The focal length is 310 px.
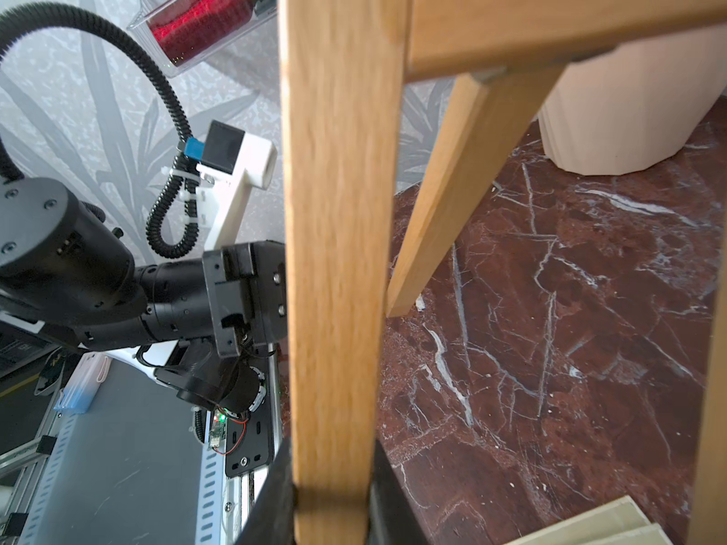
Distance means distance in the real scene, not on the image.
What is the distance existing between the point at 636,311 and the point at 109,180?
2.506 feet

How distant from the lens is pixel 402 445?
1.155ft

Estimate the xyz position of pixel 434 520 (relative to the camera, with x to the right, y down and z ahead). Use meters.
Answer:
(0.067, 0.225, 0.307)

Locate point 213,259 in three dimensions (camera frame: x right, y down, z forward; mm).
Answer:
(-92, -7, 178)

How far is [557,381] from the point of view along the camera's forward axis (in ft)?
1.122

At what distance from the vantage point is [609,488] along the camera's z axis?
286mm

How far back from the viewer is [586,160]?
44.6 cm

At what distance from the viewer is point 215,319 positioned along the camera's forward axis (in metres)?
0.181

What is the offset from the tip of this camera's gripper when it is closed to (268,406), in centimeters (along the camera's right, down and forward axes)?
(-12.7, 12.8, 33.1)

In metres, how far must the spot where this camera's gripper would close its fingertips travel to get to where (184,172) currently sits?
0.205

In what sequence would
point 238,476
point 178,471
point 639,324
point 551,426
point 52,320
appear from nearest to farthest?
point 52,320, point 551,426, point 639,324, point 238,476, point 178,471

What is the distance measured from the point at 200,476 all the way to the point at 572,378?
47.5cm

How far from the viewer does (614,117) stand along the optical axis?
0.384 metres

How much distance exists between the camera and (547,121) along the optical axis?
1.461 ft

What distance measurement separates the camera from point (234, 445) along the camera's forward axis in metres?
0.400

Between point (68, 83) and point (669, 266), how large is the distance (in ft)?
2.574

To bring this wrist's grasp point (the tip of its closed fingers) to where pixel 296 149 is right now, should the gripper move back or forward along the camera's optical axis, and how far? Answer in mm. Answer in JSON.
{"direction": "back", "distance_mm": 47}

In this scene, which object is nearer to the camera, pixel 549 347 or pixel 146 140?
pixel 549 347

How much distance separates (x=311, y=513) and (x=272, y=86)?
1.775 feet

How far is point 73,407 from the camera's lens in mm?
537

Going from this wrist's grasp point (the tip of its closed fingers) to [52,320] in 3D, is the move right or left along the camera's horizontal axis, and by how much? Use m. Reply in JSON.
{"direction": "left", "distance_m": 0.175}

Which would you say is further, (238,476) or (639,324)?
(238,476)

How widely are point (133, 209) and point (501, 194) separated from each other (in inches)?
25.45

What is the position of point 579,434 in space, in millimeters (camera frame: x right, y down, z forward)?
(199, 142, 312)

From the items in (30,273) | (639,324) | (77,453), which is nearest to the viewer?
(30,273)

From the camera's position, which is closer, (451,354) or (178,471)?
(451,354)

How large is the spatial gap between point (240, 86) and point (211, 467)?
0.533m
